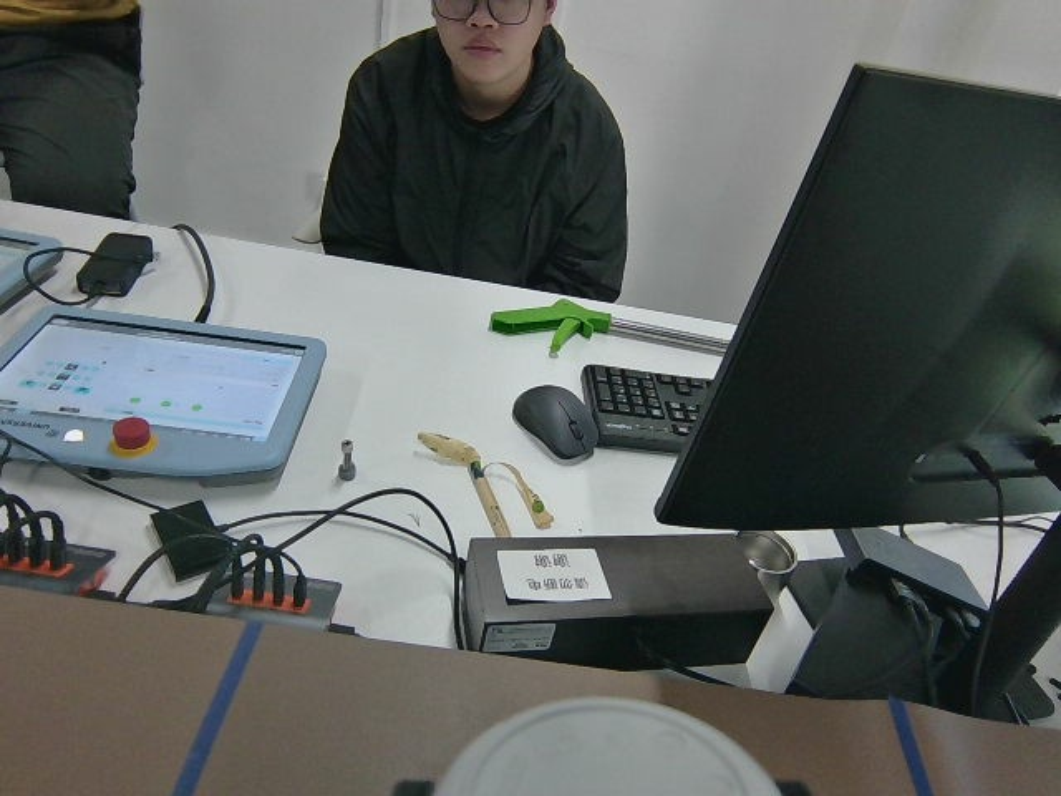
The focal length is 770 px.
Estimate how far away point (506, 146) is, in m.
1.07
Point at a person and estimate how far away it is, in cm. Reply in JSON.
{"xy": [481, 150], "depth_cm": 106.9}
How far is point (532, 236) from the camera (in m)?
1.13
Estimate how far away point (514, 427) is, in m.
0.82
